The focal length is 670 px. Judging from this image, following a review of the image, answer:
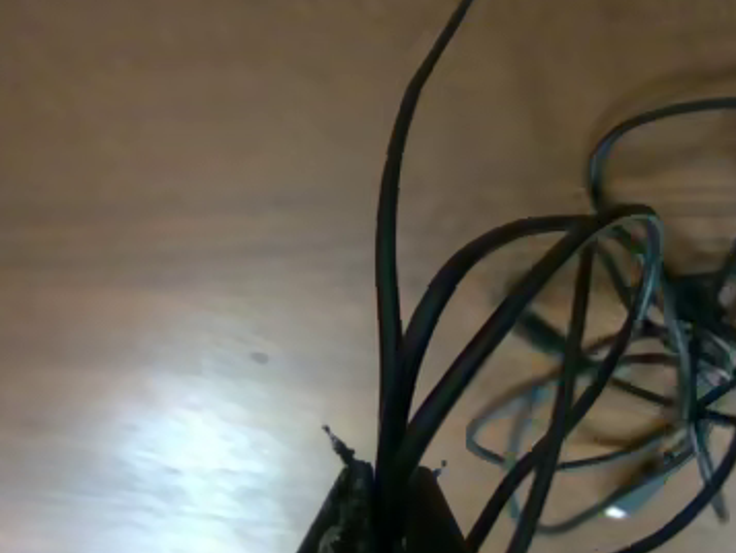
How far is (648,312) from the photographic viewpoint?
0.817ft

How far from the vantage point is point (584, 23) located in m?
0.228

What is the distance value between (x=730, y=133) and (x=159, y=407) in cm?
29.3

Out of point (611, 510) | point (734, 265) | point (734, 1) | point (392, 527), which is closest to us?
point (392, 527)

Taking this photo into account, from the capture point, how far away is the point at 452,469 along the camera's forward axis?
0.304 meters

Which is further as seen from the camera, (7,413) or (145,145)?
(7,413)

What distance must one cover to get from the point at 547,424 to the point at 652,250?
0.087 meters

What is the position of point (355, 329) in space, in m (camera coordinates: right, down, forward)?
(-0.005, 0.023, 0.299)

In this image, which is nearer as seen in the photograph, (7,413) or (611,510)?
(611,510)

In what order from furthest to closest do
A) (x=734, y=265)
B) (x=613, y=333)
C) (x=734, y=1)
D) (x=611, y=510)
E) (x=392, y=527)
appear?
1. (x=611, y=510)
2. (x=613, y=333)
3. (x=734, y=265)
4. (x=734, y=1)
5. (x=392, y=527)

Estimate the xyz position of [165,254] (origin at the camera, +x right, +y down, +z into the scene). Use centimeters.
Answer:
(-9.6, -1.0, 32.3)

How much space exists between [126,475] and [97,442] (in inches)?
0.96

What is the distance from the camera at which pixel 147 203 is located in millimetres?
317

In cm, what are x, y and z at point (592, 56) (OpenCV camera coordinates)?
(7.9, -7.7, 23.0)

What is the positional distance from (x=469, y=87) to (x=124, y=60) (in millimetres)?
155

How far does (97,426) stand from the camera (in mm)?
377

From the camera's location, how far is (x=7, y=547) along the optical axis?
0.443 meters

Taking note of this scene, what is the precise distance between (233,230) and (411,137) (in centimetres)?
9.5

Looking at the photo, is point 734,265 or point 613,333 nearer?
point 734,265

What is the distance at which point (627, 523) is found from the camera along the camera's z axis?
0.281 meters

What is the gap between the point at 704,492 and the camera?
0.869ft

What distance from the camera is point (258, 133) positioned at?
0.285m

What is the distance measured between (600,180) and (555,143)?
0.022 meters
